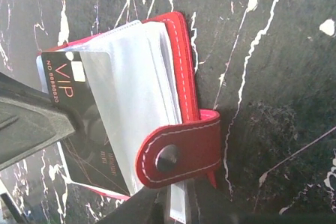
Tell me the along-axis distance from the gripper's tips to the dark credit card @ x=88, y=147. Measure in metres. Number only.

0.038

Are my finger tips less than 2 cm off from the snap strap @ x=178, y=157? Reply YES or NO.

NO

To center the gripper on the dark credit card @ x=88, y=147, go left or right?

left

